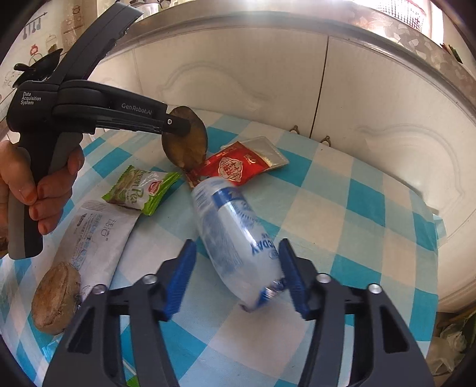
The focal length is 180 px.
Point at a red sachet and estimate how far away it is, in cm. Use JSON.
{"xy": [237, 164], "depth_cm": 17.6}
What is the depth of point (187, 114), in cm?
18.9
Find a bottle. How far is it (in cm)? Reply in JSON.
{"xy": [242, 251], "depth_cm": 9.6}
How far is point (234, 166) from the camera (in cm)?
17.5
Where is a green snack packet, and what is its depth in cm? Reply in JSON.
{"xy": [141, 190], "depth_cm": 15.6}
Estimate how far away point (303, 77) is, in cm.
20.0
